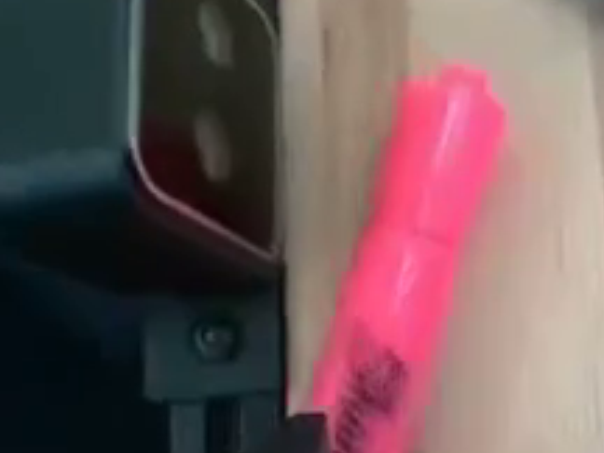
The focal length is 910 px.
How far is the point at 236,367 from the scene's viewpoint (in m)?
0.151

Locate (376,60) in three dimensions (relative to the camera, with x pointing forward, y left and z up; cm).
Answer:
(15.9, -1.3, 2.9)

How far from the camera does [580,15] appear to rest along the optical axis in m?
0.150

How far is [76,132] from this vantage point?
11.5cm

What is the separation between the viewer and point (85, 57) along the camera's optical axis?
0.388ft

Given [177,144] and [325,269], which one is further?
[325,269]

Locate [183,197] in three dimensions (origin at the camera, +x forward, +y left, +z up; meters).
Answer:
(0.124, 0.015, 0.004)

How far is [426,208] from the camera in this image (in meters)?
0.134

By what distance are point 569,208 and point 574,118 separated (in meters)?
0.015

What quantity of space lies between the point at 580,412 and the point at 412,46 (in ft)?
0.223

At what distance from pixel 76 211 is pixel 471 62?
72 millimetres

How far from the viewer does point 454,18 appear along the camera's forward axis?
15.7cm

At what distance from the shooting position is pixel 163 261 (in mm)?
135

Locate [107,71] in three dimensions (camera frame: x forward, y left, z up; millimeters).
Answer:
(116, 24, 19)

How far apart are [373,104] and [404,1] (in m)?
0.020

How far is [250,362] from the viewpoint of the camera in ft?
0.494

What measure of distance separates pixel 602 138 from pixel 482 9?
31 millimetres

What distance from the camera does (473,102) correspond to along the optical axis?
138mm

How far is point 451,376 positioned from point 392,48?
0.058 metres
